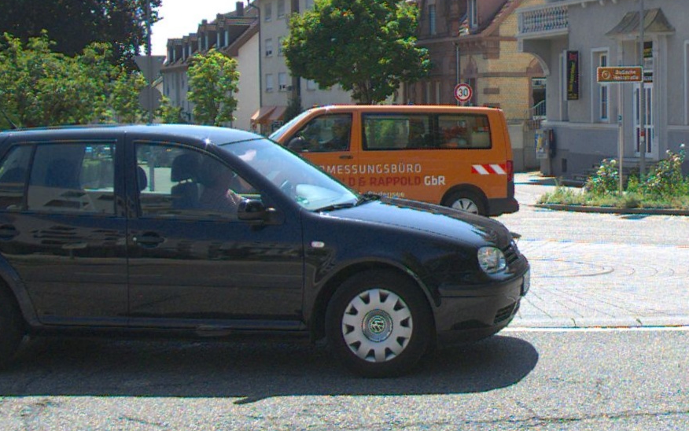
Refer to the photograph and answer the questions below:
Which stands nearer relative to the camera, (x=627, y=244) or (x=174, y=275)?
(x=174, y=275)

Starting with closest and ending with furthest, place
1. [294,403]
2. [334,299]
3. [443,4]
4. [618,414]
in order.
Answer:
[618,414]
[294,403]
[334,299]
[443,4]

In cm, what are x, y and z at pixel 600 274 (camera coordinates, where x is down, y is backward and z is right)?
(61, -1317, 268)

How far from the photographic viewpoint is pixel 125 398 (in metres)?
7.44

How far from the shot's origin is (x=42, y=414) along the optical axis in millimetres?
7015

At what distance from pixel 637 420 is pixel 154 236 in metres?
3.03

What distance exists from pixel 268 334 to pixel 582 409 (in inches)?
77.7

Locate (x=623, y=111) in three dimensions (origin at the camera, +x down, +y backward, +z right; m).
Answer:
(-3.04, -38.52, 8.60)

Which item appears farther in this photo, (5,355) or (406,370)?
(5,355)

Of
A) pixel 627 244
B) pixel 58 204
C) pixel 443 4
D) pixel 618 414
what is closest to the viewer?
pixel 618 414

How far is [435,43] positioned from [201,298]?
49.9 meters

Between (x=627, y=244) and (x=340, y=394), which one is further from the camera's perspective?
(x=627, y=244)

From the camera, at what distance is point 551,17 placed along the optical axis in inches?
1714

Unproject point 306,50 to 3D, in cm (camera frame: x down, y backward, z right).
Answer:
(-679, -5542, -163)

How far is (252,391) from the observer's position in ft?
24.4

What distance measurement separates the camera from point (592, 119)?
4097cm

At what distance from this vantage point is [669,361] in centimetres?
784

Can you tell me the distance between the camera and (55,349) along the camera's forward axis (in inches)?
351

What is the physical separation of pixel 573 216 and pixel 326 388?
1797cm

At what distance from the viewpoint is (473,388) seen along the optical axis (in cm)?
728

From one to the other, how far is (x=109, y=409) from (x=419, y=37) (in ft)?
174

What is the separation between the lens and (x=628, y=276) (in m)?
13.1

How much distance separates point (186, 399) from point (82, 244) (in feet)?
4.02
